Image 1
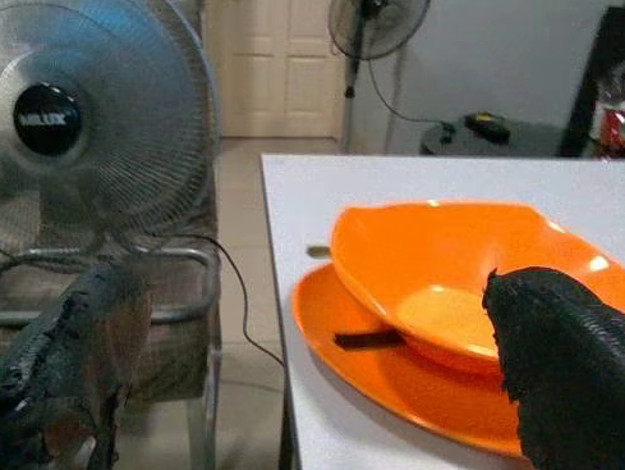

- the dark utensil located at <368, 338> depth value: 0.318m
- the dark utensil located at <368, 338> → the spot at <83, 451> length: 0.262m
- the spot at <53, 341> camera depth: 0.067m
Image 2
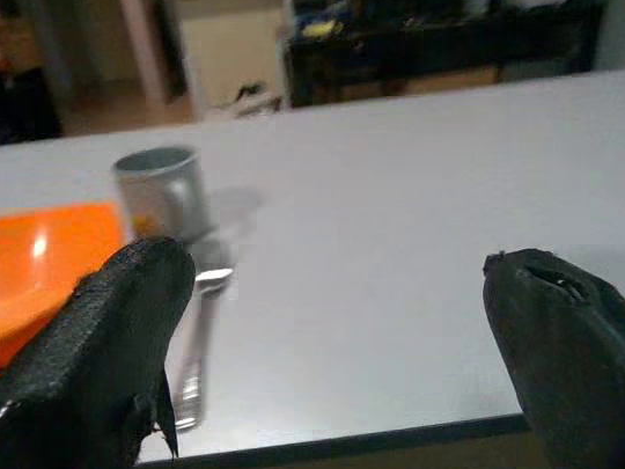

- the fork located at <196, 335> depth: 0.330m
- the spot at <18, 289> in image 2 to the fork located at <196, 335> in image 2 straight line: 0.159m
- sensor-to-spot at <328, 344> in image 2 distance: 0.314m
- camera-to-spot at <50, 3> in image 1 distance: 0.705m
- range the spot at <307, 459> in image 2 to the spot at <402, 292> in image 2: 0.146m
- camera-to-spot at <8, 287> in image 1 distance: 0.844m
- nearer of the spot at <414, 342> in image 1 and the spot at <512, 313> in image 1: the spot at <512, 313> in image 1
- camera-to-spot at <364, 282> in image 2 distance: 0.369m
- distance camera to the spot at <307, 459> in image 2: 0.250m
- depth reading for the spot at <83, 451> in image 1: 0.065m
